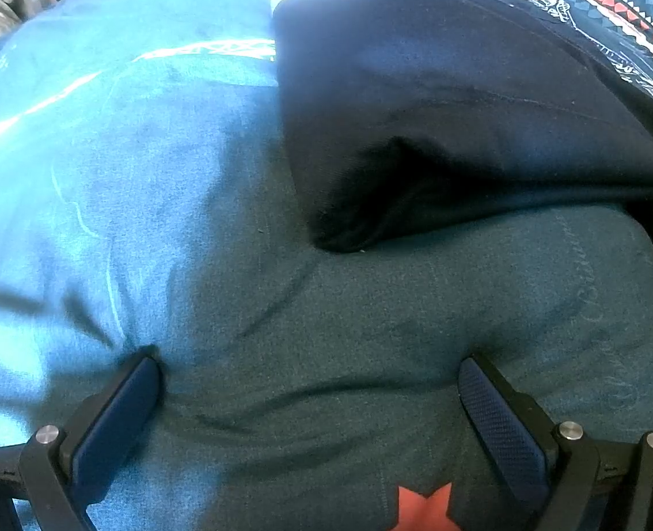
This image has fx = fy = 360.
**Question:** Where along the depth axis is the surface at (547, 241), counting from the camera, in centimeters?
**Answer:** 10.4 centimeters

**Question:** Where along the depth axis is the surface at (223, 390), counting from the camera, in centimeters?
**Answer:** 8.9 centimeters

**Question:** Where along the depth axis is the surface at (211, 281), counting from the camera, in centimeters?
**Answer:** 10.4 centimeters

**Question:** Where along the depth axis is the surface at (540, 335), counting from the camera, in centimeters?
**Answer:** 8.8 centimeters

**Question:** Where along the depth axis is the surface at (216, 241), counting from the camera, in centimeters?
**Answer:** 11.1 centimeters

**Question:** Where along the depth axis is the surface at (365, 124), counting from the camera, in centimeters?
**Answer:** 10.7 centimeters

